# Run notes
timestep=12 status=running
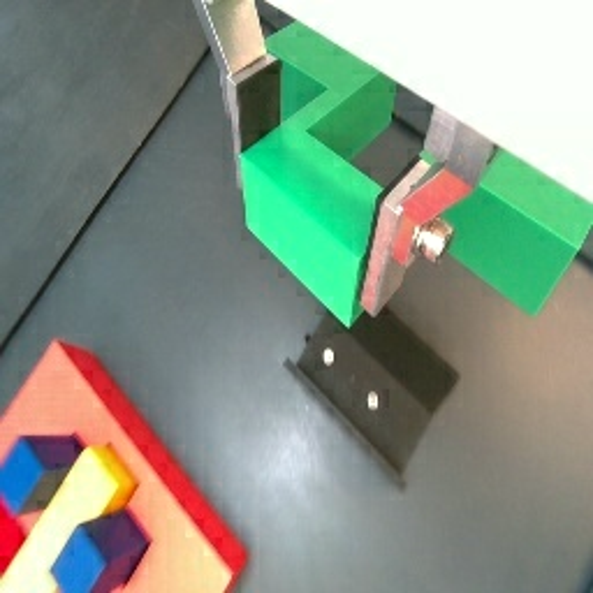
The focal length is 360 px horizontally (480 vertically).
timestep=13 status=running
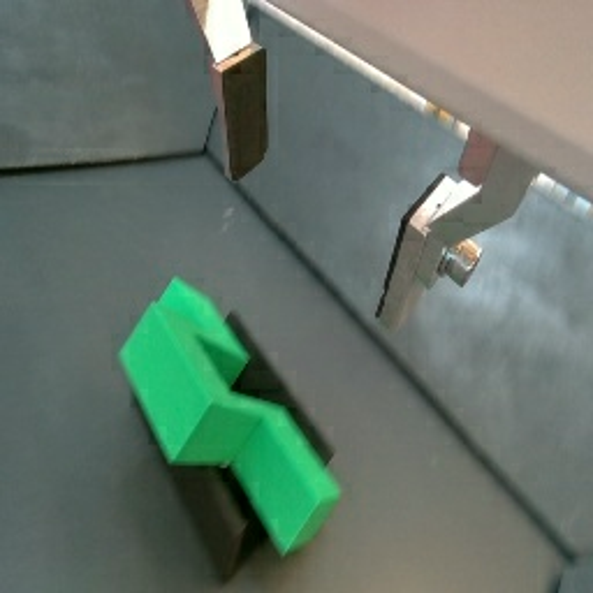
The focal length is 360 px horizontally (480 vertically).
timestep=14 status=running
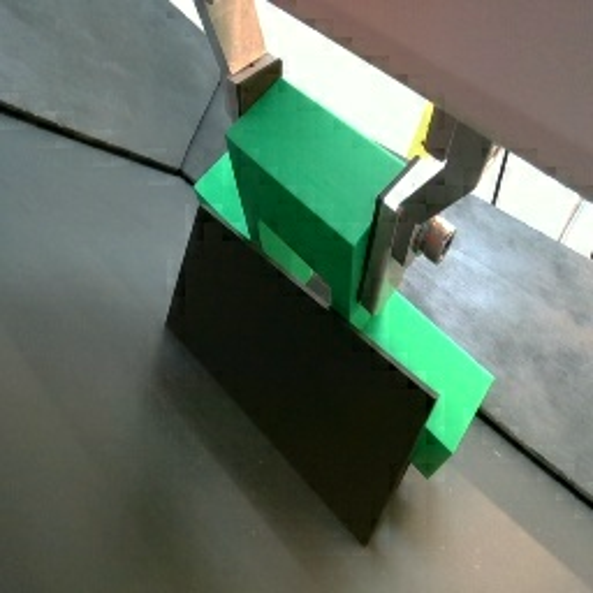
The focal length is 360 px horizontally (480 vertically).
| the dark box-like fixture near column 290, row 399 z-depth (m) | 0.15 |
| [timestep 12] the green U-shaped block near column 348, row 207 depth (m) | 0.14 |
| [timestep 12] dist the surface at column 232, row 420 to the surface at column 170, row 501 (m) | 0.08 |
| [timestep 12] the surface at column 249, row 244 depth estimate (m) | 0.39 |
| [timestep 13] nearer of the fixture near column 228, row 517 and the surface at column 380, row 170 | fixture near column 228, row 517 |
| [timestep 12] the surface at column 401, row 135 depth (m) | 0.39 |
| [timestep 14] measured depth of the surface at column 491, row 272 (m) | 0.38 |
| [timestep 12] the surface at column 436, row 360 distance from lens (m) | 0.30 |
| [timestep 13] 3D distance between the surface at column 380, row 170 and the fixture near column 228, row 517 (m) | 0.35 |
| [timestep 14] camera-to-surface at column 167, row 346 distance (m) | 0.17 |
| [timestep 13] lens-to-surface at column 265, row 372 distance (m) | 0.28 |
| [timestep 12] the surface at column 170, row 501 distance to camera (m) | 0.29 |
